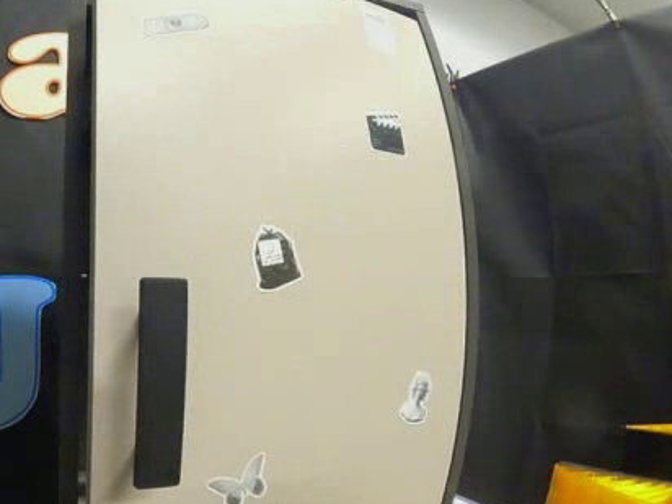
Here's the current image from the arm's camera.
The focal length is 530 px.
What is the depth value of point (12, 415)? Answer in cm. 55.1 cm.
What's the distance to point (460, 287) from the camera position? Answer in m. 0.462 m.
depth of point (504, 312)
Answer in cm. 96.9 cm.
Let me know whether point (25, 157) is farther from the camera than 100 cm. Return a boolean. False
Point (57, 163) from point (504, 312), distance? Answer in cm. 82.4 cm.
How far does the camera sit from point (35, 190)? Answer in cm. 61.1 cm.
